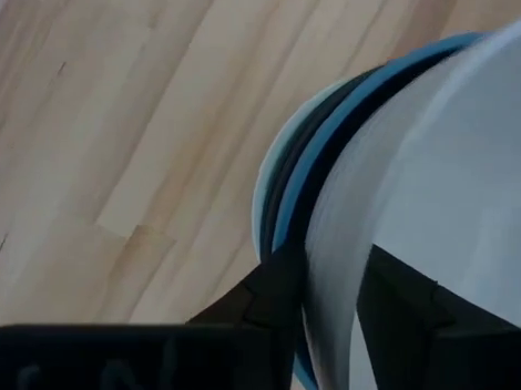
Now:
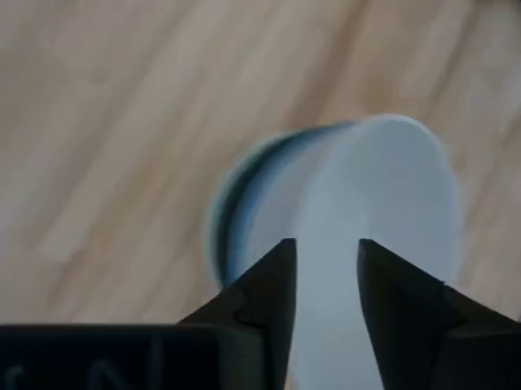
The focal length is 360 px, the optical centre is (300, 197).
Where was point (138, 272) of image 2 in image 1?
[204, 251]
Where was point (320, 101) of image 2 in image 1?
[428, 36]
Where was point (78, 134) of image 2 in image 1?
[131, 89]
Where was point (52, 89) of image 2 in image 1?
[100, 34]
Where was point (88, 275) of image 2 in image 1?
[150, 253]
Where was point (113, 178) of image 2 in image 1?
[173, 142]
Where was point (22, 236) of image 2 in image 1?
[79, 208]
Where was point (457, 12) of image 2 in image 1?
out of view
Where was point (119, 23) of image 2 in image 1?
out of view
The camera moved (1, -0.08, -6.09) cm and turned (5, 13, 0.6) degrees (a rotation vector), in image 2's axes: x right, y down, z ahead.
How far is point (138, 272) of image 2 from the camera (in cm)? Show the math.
In image 1: (204, 251)
Lens distortion: small
Corrected for the turn = (204, 251) rotated by (-5, -13, -0.6) degrees = (107, 292)
Shift in x = 107 - 138 = -31 px
Pixels from centre = 107 - 300 = -193 px
Depth = (focal length * move right - pixels from centre * move ahead) / shift = (360 * 1 - (-193) * (-6.09)) / (-31) = (360 - 1175.37) / (-31) = -815.37 / (-31) = 26.3 cm
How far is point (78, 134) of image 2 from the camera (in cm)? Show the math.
In image 1: (131, 89)
Lens distortion: small
Corrected for the turn = (131, 89) rotated by (-5, -13, -0.6) degrees = (22, 112)
Shift in x = 22 - 78 = -56 px
Pixels from centre = 22 - 300 = -278 px
Depth = (focal length * move right - pixels from centre * move ahead) / shift = (360 * 1 - (-278) * (-6.09)) / (-56) = (360 - 1693.02) / (-56) = -1333.02 / (-56) = 23.8 cm
